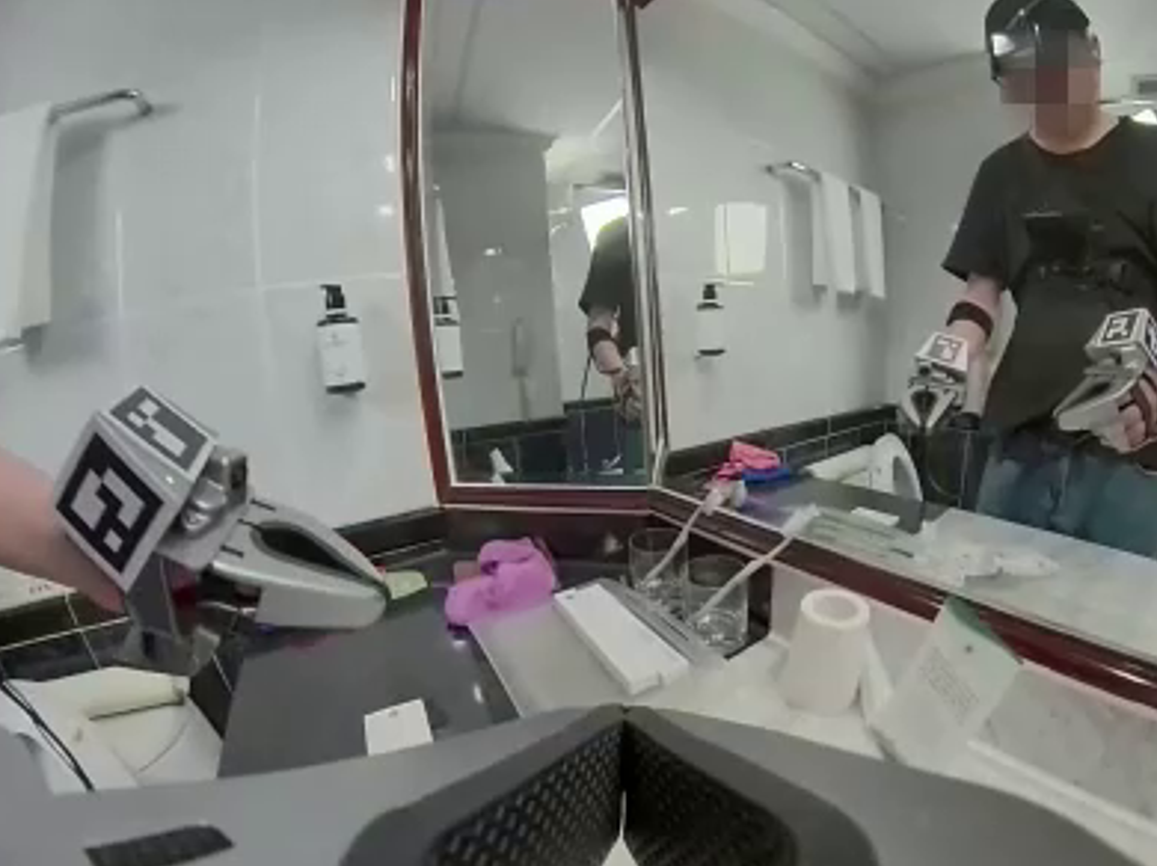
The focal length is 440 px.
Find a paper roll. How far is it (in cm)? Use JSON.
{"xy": [832, 645], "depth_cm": 35.7}
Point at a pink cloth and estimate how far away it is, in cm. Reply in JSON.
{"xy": [514, 570], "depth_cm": 63.3}
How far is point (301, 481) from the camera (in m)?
0.635
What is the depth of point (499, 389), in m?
0.899
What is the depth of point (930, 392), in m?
0.685
